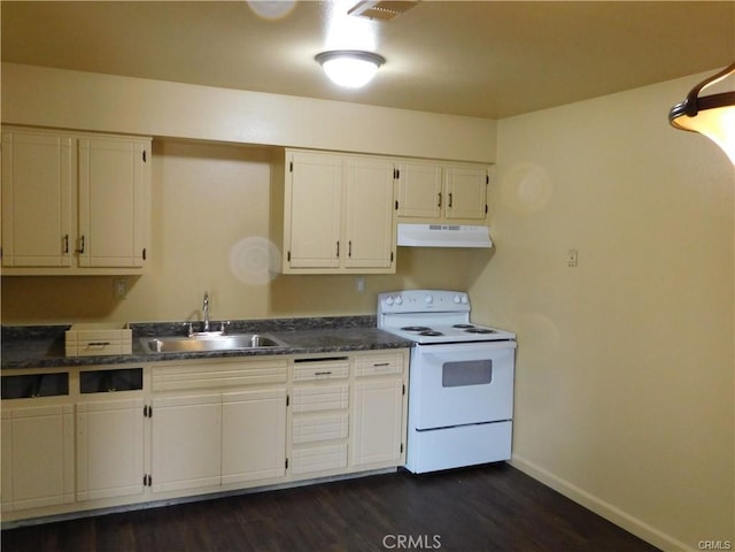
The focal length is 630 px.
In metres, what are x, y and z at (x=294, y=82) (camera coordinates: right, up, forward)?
(-0.41, 1.08, 3.54)

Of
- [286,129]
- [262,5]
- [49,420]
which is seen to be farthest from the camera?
[286,129]

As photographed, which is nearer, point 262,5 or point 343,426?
point 262,5

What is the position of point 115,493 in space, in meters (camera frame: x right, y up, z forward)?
(-1.35, -1.17, 3.39)

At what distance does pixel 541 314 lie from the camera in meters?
4.13

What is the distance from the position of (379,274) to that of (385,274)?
6cm

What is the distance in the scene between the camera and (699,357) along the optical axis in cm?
309

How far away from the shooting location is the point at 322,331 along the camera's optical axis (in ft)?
14.5

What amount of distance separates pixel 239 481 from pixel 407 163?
7.52 feet

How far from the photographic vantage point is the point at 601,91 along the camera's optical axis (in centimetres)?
353

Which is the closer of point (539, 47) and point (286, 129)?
point (539, 47)

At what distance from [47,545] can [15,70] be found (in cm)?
240

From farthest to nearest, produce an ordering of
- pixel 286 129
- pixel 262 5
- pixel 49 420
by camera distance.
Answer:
1. pixel 286 129
2. pixel 49 420
3. pixel 262 5

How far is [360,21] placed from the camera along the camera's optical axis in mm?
2479

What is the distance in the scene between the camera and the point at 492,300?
4.64 m

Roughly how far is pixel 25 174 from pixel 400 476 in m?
2.84

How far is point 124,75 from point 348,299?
2.08 m

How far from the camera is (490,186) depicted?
4.60 m

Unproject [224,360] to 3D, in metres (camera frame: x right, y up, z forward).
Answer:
(-0.80, -0.47, 3.57)

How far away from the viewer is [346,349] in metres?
3.87

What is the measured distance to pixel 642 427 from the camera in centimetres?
338

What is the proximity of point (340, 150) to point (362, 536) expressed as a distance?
2305 mm

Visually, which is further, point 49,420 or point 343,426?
point 343,426
